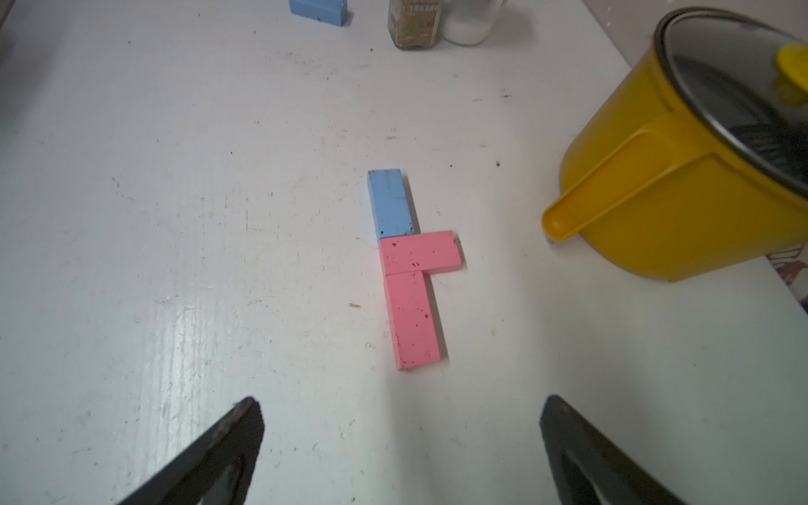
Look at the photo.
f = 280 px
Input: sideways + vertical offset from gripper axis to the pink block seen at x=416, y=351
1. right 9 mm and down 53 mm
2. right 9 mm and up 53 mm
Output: 1. right 9 mm and down 53 mm
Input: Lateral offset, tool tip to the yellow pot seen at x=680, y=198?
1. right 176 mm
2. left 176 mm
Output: 1. right 176 mm
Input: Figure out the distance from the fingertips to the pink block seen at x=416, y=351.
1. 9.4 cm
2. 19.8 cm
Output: 1. 9.4 cm
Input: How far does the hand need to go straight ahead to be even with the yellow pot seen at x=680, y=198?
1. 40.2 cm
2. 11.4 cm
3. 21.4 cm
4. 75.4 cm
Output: 2. 11.4 cm
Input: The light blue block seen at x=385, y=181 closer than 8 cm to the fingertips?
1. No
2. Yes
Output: 1. No
